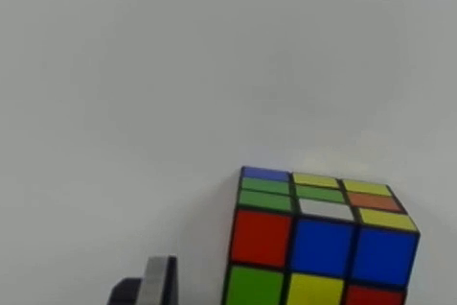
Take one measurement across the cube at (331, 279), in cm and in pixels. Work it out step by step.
True span: about 5.3 cm
Endpoints: (227, 264), (406, 291)
Apparent span = sqrt((406 - 227)^2 + (291 - 264)^2) = 181 px
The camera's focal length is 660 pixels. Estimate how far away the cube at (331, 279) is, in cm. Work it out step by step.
Depth = focal length * true span / apparent span = 660 * 5.3 / 181 = 19.3 cm
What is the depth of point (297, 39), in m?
0.23
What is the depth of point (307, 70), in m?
0.23
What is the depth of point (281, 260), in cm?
19.2
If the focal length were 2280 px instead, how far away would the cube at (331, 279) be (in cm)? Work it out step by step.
Depth = focal length * true span / apparent span = 2280 * 5.3 / 181 = 66.8 cm
